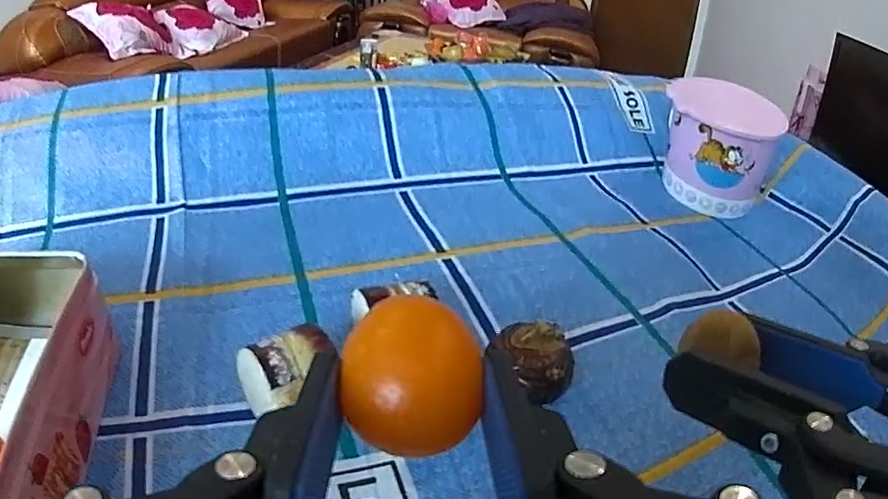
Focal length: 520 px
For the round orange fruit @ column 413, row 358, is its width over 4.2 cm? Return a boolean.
False

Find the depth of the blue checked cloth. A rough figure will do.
Somewhere near 31 cm.

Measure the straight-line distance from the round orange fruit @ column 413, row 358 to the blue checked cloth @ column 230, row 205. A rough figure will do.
roughly 23 cm

